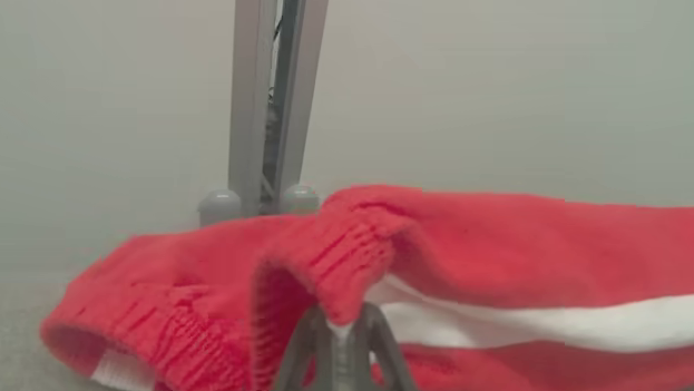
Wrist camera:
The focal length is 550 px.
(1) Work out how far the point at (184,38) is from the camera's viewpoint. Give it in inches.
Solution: approximately 17.2 inches
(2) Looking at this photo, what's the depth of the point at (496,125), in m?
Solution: approximately 0.568 metres
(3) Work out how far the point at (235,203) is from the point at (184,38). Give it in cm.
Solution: approximately 14.1 centimetres
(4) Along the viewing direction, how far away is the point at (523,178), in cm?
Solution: approximately 61.8 centimetres
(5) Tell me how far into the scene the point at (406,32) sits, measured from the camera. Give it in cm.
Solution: approximately 49.1 centimetres
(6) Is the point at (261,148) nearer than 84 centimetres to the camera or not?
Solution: yes
